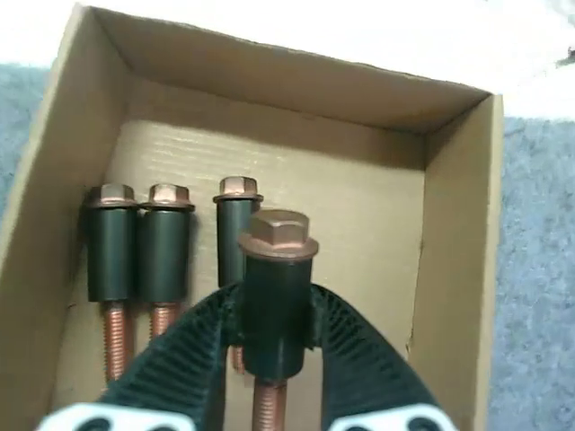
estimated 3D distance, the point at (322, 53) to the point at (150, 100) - 83 millimetres.
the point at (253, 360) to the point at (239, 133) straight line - 107 millimetres.
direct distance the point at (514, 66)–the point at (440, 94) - 86 millimetres.
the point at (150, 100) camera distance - 181 millimetres.
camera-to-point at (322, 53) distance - 143 millimetres.
